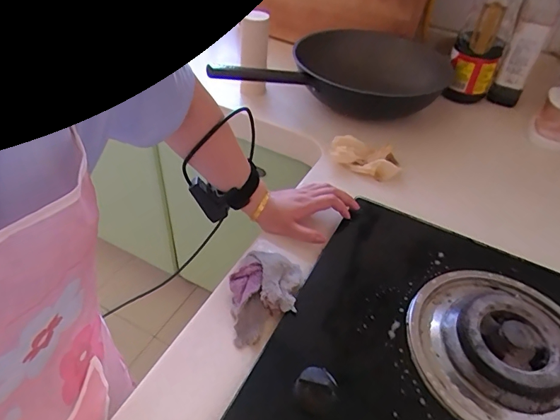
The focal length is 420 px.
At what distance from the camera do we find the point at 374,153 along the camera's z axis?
0.727m

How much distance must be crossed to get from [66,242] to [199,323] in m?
0.257

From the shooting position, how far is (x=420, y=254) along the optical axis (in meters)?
0.608

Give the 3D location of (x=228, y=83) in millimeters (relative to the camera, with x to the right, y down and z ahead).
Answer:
(-113, -278, 917)

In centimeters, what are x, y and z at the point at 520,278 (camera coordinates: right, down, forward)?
(33.6, 9.6, 57.9)

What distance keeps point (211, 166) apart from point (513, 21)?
0.750 meters

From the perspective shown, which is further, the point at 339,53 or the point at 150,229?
the point at 150,229

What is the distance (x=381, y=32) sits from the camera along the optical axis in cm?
98.8

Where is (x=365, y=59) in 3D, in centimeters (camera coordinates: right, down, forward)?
(21.1, -36.9, 102.0)

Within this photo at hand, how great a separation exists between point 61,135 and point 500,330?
488 millimetres

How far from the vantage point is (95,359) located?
1.392ft

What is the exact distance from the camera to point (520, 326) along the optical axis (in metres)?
0.485

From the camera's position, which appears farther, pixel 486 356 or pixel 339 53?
pixel 339 53

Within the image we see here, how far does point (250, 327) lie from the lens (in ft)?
1.592

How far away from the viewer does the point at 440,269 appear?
579 millimetres

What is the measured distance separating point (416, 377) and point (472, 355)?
2.69 inches

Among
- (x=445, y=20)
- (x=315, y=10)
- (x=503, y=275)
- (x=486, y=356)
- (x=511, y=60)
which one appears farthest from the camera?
(x=315, y=10)

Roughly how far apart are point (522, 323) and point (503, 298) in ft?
0.126

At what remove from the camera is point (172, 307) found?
5.051 feet

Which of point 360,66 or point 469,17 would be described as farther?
point 360,66

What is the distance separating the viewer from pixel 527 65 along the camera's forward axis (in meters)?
0.909

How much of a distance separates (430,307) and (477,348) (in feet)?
0.276

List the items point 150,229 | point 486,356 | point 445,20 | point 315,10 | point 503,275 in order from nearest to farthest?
point 486,356
point 503,275
point 445,20
point 315,10
point 150,229
